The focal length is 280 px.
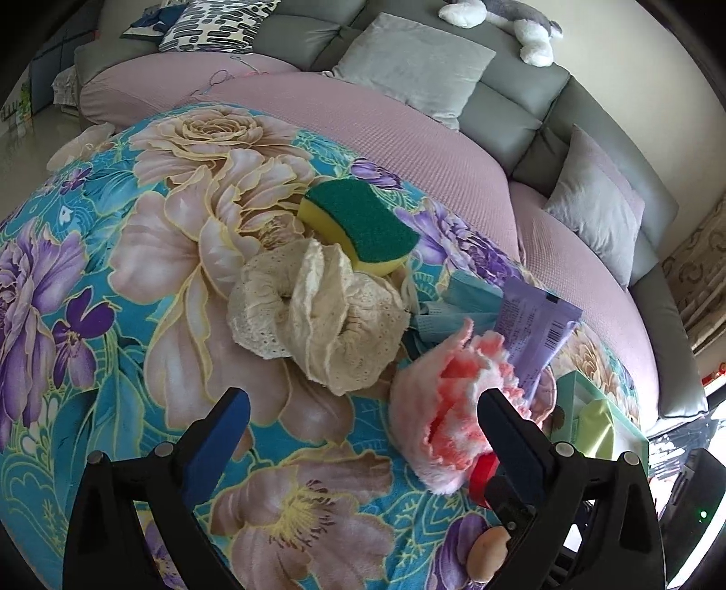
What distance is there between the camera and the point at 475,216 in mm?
386

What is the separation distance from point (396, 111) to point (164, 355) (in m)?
0.631

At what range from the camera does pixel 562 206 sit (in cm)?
56.0

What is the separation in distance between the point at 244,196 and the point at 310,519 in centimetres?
25.6

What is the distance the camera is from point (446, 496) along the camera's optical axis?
15.9cm

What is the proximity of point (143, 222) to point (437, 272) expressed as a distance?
0.274 m

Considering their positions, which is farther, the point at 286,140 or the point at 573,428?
the point at 286,140

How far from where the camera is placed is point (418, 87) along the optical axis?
0.539m

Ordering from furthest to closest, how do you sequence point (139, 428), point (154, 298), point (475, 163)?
1. point (475, 163)
2. point (154, 298)
3. point (139, 428)

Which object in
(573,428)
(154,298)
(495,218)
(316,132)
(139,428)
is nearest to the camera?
(139,428)

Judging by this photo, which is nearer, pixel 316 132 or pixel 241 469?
pixel 241 469

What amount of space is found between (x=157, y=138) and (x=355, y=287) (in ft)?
1.020

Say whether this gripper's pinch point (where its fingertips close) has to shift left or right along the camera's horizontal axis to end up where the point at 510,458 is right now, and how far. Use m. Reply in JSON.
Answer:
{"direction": "right", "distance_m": 0.050}

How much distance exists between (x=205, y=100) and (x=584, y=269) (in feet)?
2.840

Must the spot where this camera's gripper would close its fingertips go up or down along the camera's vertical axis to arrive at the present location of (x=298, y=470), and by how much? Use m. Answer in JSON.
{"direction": "down", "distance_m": 0.057}

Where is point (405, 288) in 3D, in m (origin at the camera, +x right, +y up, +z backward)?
(0.037, 0.020, -0.233)

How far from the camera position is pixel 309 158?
288mm

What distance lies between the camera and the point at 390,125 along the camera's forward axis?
44.4cm

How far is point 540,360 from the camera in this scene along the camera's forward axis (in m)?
0.152

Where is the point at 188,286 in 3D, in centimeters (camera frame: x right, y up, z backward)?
(-12.1, 1.9, -16.8)

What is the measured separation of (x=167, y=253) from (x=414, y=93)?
0.703 metres

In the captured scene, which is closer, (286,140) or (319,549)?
(319,549)

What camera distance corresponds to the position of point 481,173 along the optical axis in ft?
1.606

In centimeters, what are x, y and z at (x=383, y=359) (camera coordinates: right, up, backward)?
(1.4, -3.0, -17.5)

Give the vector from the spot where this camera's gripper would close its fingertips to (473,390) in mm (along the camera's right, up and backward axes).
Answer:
(52, -2, 11)

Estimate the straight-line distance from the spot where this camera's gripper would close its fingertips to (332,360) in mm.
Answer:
38

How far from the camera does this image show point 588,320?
39.7cm
